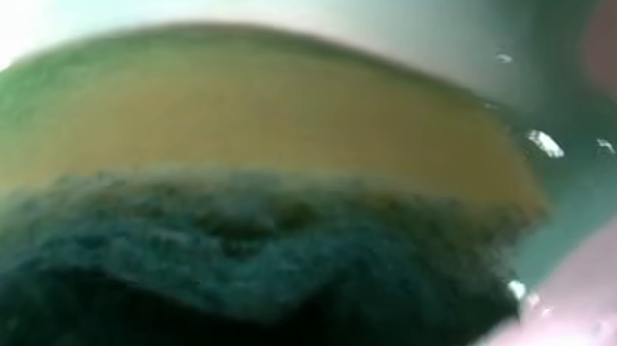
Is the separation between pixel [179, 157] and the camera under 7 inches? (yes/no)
yes
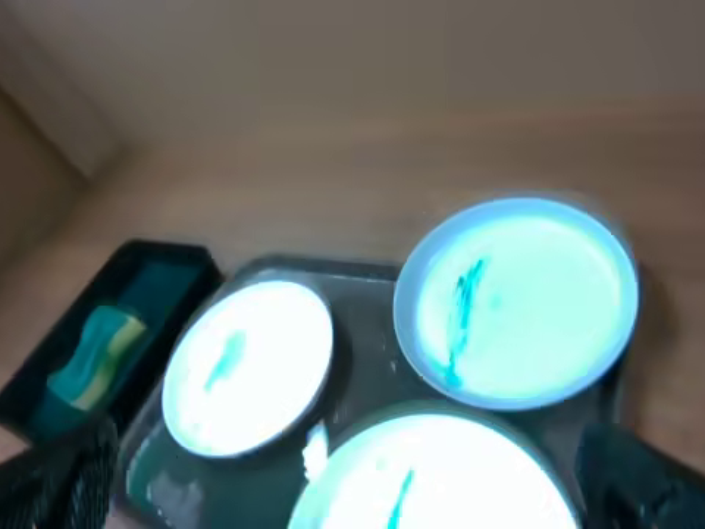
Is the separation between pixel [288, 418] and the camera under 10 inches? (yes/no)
no
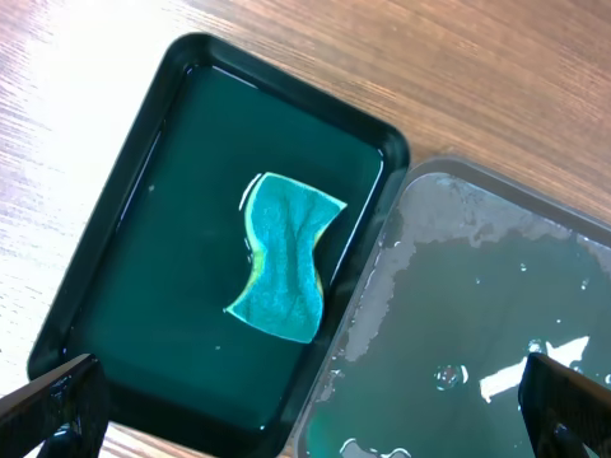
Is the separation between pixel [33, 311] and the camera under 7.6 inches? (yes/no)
no
